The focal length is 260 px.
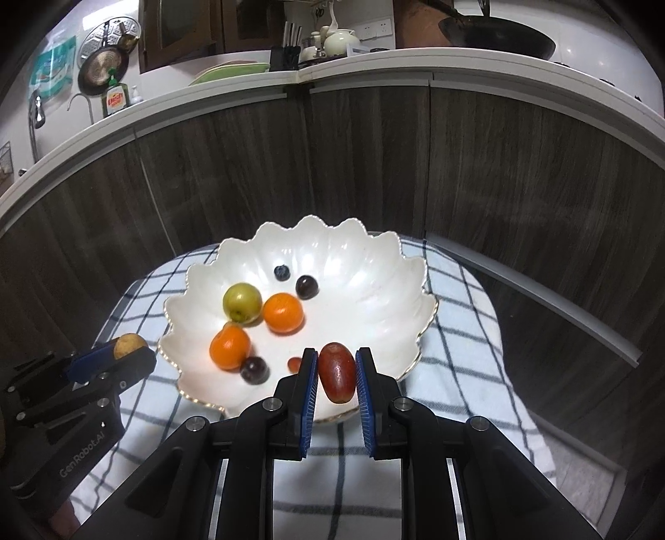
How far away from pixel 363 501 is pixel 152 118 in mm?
694

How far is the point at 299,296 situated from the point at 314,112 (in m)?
0.537

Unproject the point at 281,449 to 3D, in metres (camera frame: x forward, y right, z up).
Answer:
(0.061, -0.015, -0.046)

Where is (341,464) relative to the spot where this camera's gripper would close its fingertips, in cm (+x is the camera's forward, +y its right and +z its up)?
(4.5, 0.3, -11.0)

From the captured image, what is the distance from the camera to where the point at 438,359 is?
0.783 feet

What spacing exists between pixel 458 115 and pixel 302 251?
35.8 cm

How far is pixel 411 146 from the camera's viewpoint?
443 mm

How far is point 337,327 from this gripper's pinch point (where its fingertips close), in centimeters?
15.5

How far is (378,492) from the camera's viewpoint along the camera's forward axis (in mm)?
150

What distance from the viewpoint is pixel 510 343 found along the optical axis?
18.69 inches

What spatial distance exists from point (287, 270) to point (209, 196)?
1.205 feet

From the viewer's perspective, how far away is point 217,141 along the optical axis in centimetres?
48.7

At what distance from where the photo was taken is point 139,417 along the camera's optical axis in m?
0.197

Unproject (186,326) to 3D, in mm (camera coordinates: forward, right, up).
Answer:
(249, -167, -45)

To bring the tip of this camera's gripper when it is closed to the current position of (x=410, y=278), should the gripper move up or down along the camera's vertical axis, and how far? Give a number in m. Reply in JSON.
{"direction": "up", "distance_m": 0.044}

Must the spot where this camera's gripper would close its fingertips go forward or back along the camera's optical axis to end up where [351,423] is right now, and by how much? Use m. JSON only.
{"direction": "forward", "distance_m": 0.073}

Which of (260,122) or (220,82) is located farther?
(260,122)

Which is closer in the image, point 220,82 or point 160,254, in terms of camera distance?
point 220,82

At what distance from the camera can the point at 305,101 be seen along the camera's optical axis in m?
0.566

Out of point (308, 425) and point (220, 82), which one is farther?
point (220, 82)

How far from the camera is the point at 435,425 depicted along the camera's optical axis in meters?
0.063

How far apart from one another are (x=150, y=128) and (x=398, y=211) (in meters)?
0.597

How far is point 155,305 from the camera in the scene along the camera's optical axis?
13.28 inches

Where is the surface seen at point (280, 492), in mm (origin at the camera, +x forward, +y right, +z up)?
(155, -45, -168)

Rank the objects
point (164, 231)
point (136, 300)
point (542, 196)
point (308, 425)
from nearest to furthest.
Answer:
1. point (308, 425)
2. point (542, 196)
3. point (136, 300)
4. point (164, 231)

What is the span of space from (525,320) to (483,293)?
225 millimetres

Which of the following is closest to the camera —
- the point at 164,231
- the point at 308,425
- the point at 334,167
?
the point at 308,425
